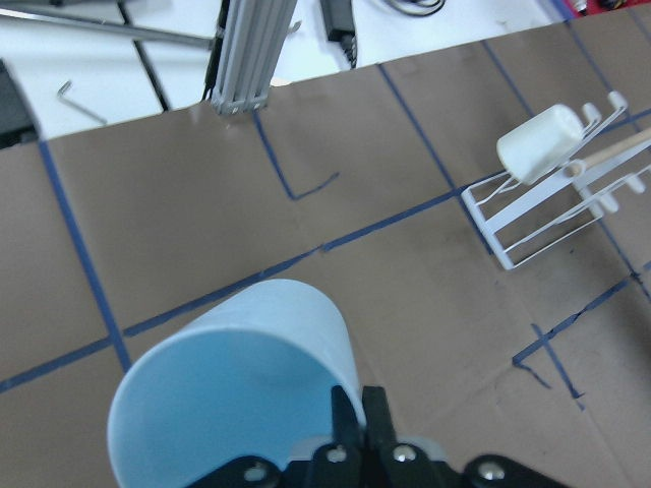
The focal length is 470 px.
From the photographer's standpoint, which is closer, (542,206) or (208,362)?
(208,362)

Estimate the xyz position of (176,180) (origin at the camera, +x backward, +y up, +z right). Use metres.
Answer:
(-0.564, 0.078, -0.181)

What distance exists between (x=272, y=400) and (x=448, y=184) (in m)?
0.564

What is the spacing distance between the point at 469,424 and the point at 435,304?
150mm

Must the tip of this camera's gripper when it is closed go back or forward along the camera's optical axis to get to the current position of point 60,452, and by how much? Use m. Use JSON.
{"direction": "forward", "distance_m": 0.269}

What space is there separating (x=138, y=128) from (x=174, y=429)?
1.582 ft

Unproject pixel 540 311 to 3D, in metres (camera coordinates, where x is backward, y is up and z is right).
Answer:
(-0.672, -0.093, 0.303)

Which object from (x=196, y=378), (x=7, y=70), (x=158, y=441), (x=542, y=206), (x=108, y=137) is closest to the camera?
(x=158, y=441)

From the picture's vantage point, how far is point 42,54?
644 millimetres

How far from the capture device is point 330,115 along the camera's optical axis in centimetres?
67.6

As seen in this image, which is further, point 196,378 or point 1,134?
point 1,134

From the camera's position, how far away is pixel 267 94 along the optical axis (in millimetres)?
614

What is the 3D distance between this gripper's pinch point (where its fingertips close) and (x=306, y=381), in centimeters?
5.4

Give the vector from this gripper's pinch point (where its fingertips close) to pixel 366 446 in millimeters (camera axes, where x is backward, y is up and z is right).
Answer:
(32, 3, -2)

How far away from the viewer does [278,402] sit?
0.665 ft

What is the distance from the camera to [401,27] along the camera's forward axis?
905 mm

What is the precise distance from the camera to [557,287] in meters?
0.698

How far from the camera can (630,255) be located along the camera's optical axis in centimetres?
77.5

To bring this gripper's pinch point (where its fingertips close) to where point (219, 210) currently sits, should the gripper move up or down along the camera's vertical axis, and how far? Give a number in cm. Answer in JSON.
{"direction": "up", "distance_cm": 10.0}

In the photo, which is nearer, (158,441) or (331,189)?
(158,441)

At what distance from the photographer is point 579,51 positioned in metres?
0.938

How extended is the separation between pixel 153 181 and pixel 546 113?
1.611 ft

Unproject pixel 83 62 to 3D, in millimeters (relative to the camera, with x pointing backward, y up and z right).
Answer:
(-659, 257, -342)

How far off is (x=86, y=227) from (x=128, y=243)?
4.6 centimetres

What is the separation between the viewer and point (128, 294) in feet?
1.640

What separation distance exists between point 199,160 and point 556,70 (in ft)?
2.313

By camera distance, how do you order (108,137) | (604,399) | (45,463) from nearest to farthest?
1. (45,463)
2. (108,137)
3. (604,399)
